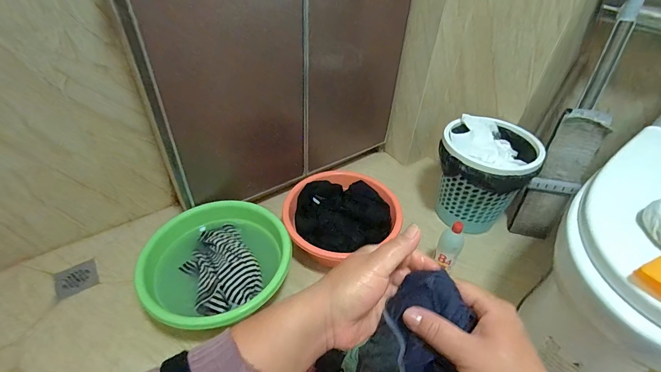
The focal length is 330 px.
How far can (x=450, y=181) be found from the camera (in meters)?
0.96

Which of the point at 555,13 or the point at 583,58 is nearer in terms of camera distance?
the point at 555,13

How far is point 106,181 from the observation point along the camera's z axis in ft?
3.31

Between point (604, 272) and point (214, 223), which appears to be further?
point (214, 223)

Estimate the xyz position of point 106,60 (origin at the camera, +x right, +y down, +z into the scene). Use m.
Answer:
(-0.556, -0.311, 0.808)

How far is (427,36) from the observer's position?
3.250ft

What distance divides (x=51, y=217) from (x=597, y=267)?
1.30 metres

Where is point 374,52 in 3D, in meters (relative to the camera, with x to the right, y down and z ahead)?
(0.136, -0.417, 1.017)

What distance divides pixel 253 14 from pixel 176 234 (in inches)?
23.57

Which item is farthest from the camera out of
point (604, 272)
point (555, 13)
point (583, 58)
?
point (583, 58)

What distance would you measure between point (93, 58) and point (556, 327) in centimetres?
122.9

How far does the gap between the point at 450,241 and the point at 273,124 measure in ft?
1.94

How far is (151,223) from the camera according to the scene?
1.03m

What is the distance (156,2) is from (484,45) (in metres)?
0.87

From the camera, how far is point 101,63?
0.81 metres

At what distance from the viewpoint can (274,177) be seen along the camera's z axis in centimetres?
104.9

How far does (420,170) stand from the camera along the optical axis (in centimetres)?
126.2

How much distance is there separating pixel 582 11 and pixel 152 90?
1.03 meters

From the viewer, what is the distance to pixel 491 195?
906 mm

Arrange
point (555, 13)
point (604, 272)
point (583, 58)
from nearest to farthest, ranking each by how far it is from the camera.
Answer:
1. point (604, 272)
2. point (555, 13)
3. point (583, 58)

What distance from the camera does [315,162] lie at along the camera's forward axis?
1.11 meters

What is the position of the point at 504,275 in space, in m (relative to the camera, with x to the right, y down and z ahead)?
(0.495, 0.255, 0.927)
